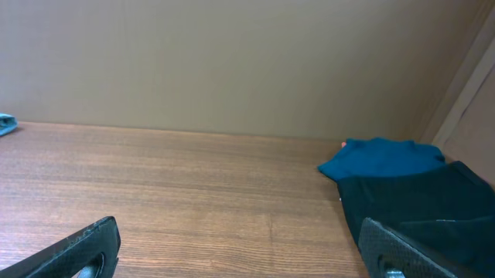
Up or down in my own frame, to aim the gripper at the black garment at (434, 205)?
Down
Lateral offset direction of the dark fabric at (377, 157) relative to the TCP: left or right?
Right
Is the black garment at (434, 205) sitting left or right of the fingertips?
Right
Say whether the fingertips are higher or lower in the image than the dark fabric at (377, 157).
Lower
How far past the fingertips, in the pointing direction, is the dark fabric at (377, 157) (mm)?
337 millimetres
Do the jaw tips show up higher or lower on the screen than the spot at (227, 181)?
Lower
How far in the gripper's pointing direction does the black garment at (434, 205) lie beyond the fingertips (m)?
0.232 metres
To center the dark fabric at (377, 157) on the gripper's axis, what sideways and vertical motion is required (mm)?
Right: 243 millimetres, then down: 154 millimetres
